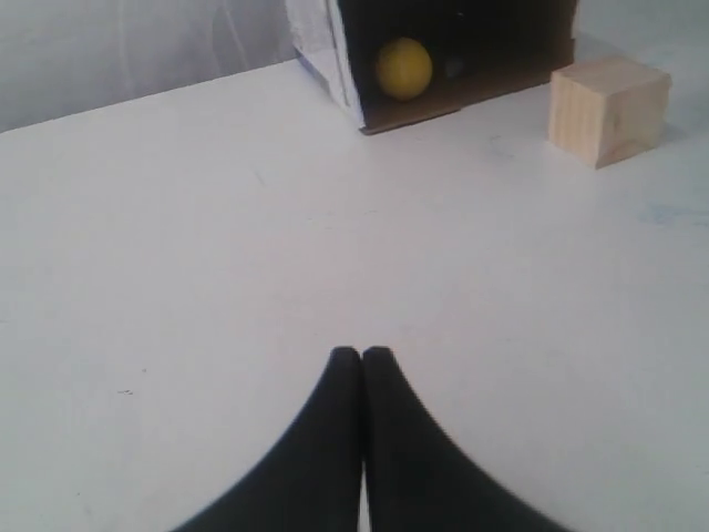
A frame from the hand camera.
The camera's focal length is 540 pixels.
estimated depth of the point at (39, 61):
67.7 cm
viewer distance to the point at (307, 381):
30.3 cm
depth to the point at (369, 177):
46.3 cm
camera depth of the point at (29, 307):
38.2 cm
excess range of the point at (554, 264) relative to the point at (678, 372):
7.2 cm
